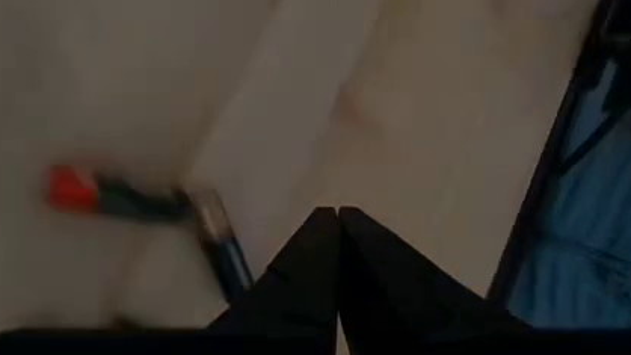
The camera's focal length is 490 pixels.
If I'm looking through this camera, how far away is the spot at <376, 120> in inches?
9.6 inches
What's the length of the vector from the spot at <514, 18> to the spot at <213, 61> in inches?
7.6 inches
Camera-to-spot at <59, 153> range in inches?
6.7 inches
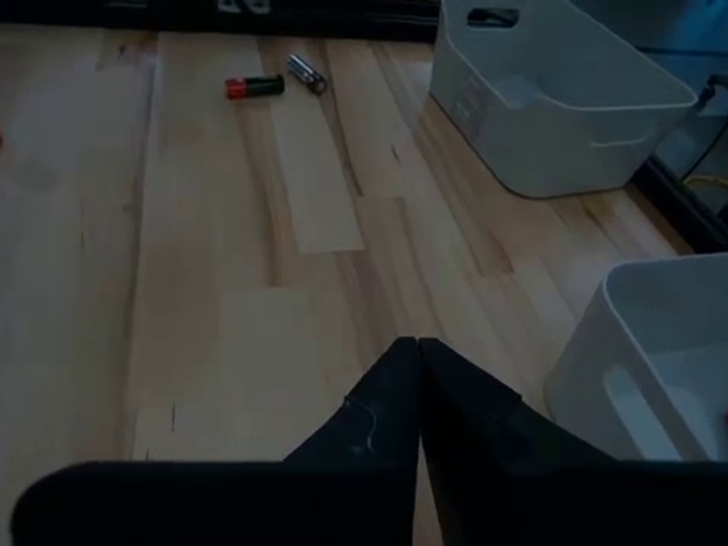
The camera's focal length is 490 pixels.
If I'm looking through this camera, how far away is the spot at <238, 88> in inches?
15.9 inches
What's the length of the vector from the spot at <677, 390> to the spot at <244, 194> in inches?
11.4 inches
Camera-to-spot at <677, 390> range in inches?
10.6 inches
